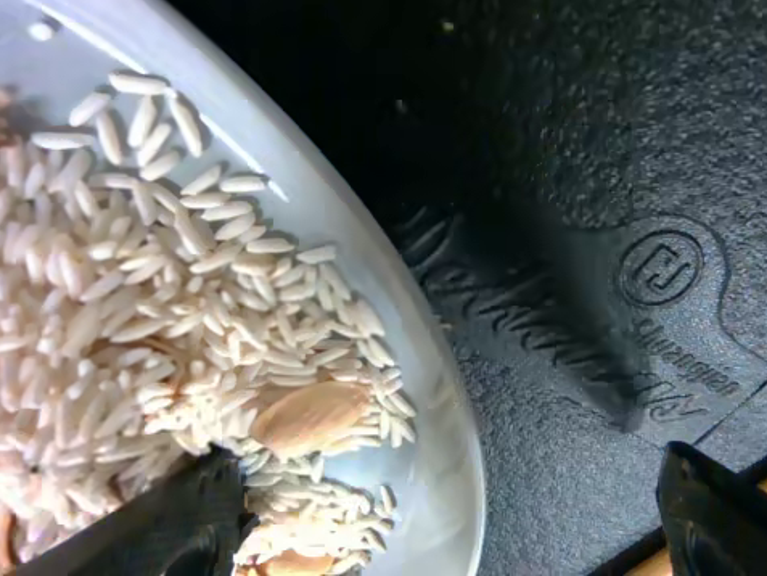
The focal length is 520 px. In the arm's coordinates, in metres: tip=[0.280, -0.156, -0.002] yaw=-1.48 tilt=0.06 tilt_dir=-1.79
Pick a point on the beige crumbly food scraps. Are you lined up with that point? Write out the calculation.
Beige crumbly food scraps: at (100, 287)
Spot straight below the gripper: (449, 472)
Gap right in the image ≈ -0.050 m
Gap up in the image ≈ 0.040 m
Image right, in the arm's axes = (cos(yaw), sin(yaw)) = (cos(-1.48), sin(-1.48)) = (0.091, -0.996)
Image up, in the arm's axes = (-sin(yaw), cos(yaw)) = (0.996, 0.091)
Move = gap right × image right + gap up × image up = -0.050 × (0.091, -0.996) + 0.040 × (0.996, 0.091) = (0.035, 0.053) m
Goal = tip + move = (0.280, -0.156) + (0.035, 0.053) = (0.315, -0.103) m
Distance to move = √(0.035² + 0.053²) = 0.064 m
Lined up (within 0.02 m)? 0.064 ≥ 0.02, so no
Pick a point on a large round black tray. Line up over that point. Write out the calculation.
Large round black tray: at (711, 158)
Spot straight below the gripper: (449, 472)
Gap right in the image ≈ 0.039 m
Gap up in the image ≈ 0.056 m
Image right, in the arm's axes = (cos(yaw), sin(yaw)) = (cos(-1.48), sin(-1.48)) = (0.091, -0.996)
Image up, in the arm's axes = (-sin(yaw), cos(yaw)) = (0.996, 0.091)
Move = gap right × image right + gap up × image up = 0.039 × (0.091, -0.996) + 0.056 × (0.996, 0.091) = (0.059, -0.034) m
Goal = tip + move = (0.280, -0.156) + (0.059, -0.034) = (0.339, -0.190) m
Distance to move = √(0.059² + (-0.034)²) = 0.068 m
Already lined up (within 0.02 m)? 0.068 ≥ 0.02, so no
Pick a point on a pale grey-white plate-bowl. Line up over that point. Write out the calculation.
Pale grey-white plate-bowl: at (287, 158)
Spot straight below the gripper: (449, 472)
Gap right in the image ≈ -0.022 m
Gap up in the image ≈ 0.056 m
Image right, in the arm's axes = (cos(yaw), sin(yaw)) = (cos(-1.48), sin(-1.48)) = (0.091, -0.996)
Image up, in the arm's axes = (-sin(yaw), cos(yaw)) = (0.996, 0.091)
Move = gap right × image right + gap up × image up = -0.022 × (0.091, -0.996) + 0.056 × (0.996, 0.091) = (0.054, 0.027) m
Goal = tip + move = (0.280, -0.156) + (0.054, 0.027) = (0.334, -0.129) m
Distance to move = √(0.054² + 0.027²) = 0.060 m
Already lined up (within 0.02 m)? 0.060 ≥ 0.02, so no
